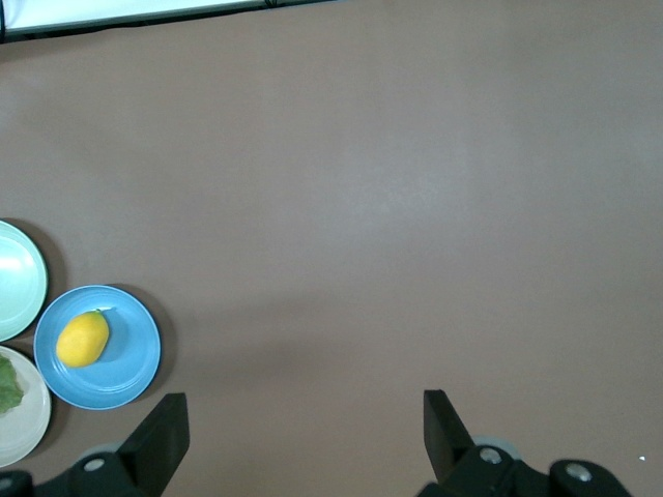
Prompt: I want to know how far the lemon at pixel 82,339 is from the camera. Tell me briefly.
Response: 59.0 cm from the camera.

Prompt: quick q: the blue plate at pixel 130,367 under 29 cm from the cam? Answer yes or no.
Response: no

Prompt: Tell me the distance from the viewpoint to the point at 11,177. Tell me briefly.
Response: Somewhere near 63.8 cm.

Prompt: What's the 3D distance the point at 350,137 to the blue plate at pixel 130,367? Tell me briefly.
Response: The distance is about 50.8 cm.

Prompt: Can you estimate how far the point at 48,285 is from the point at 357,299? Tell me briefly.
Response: Around 50.2 cm, point to point.

